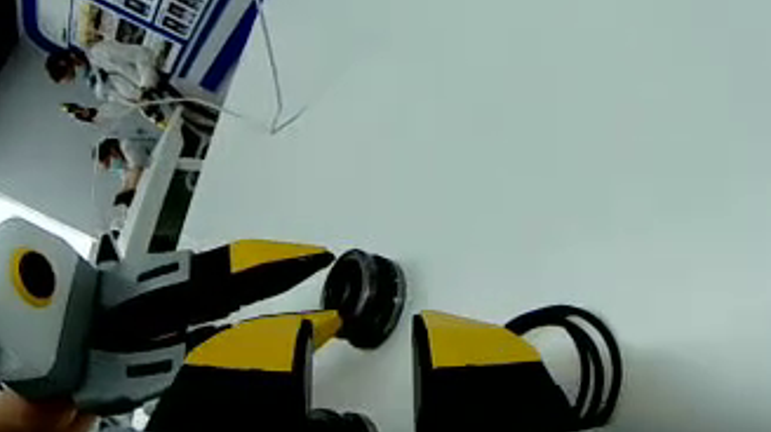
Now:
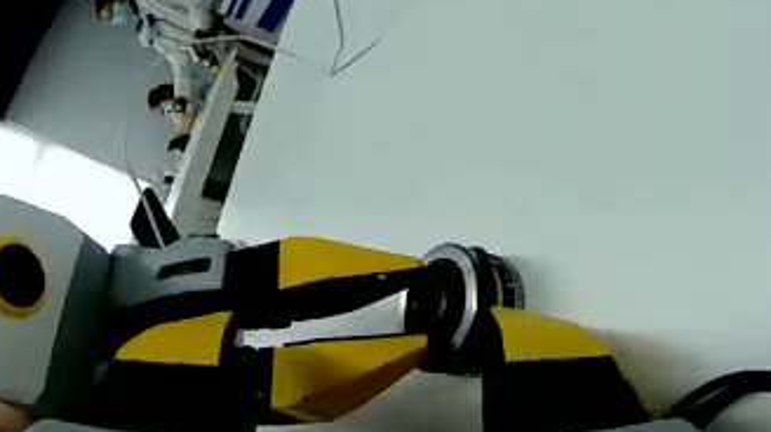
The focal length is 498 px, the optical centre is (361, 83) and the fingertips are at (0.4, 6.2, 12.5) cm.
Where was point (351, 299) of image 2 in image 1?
[283, 282]
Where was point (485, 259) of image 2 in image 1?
[378, 261]
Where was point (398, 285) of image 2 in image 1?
[314, 267]
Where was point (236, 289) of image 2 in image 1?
[200, 279]
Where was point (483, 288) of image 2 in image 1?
[377, 280]
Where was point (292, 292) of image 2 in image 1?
[241, 274]
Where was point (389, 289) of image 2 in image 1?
[308, 271]
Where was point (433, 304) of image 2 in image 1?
[341, 290]
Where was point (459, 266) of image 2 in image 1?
[359, 263]
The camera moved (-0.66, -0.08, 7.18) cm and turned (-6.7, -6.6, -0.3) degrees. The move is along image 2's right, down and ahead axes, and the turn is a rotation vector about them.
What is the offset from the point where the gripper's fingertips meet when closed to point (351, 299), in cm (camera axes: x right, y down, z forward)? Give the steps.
Match in image 1: (283, 282)
Lens distortion: too large to triangulate
Estimated depth ~ 15.1 cm
Right of the camera ~ -0.3 cm
Down from the camera ~ 7.0 cm
Offset = (right, down, depth) - fingertips = (-0.3, 7.0, 15.1) - (0.4, 6.2, 12.5) = (-0.7, 0.8, 2.6) cm
Between the fingers? no
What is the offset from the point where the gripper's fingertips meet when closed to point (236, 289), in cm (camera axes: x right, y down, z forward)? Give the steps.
Match in image 1: (200, 279)
Lens distortion: too large to triangulate
Estimated depth ~ 15.4 cm
Right of the camera ~ -4.2 cm
Down from the camera ~ 7.0 cm
Offset = (right, down, depth) - fingertips = (-4.2, 7.0, 15.4) - (0.4, 6.2, 12.5) = (-4.6, 0.8, 2.9) cm
Between the fingers? no
